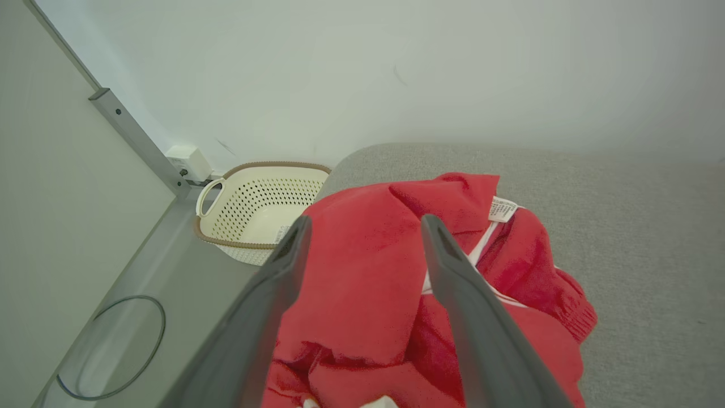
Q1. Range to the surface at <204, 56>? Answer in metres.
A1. 0.457 metres or so.

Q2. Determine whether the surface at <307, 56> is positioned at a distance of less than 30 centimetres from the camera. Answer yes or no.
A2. No

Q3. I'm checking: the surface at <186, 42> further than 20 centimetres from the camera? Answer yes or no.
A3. Yes

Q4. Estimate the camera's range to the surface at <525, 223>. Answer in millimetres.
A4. That's 178 millimetres.

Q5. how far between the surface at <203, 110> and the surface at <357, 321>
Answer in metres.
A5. It comes to 0.567 metres.

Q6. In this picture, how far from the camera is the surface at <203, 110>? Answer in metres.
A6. 0.546 metres.

